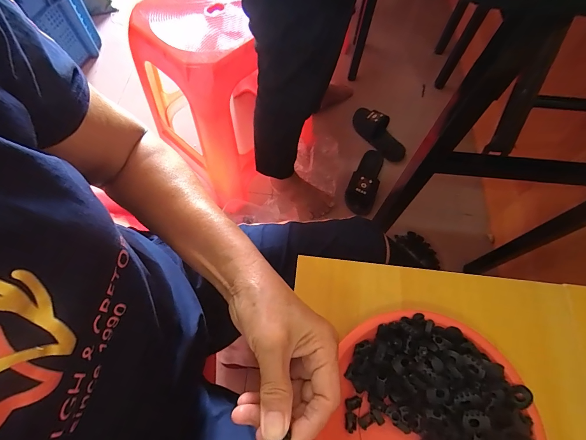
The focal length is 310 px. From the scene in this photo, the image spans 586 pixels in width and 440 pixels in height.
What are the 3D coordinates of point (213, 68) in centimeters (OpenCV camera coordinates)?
(-15.1, -28.8, 59.3)

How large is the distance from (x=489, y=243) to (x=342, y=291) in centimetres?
78.4

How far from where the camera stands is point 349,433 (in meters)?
0.283

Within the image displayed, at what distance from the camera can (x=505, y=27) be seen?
0.292m

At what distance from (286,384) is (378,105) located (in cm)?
123.8

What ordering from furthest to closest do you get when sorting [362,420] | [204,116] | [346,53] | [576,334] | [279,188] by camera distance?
1. [346,53]
2. [279,188]
3. [204,116]
4. [576,334]
5. [362,420]

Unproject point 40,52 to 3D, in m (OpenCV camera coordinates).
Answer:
(-0.164, -0.109, 0.203)

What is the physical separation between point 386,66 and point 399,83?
0.078 meters

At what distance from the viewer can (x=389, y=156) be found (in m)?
1.041

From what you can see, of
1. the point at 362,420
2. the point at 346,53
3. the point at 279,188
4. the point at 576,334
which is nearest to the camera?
the point at 362,420

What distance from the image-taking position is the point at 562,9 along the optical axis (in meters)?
0.258

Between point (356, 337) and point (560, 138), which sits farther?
point (560, 138)

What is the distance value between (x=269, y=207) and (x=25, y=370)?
0.640 metres

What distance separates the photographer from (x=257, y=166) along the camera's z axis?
83.9 centimetres

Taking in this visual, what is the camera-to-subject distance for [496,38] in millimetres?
308

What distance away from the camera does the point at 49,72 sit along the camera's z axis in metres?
0.206

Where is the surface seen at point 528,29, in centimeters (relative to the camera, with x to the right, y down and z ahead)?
(21.7, -17.6, 28.8)

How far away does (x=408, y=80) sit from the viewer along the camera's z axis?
1.174m

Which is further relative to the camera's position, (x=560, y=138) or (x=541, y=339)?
(x=560, y=138)

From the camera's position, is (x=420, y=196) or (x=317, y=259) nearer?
(x=317, y=259)

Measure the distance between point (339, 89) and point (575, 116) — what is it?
2.133ft

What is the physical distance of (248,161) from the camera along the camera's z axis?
2.762ft

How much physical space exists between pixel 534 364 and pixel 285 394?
27.3 cm
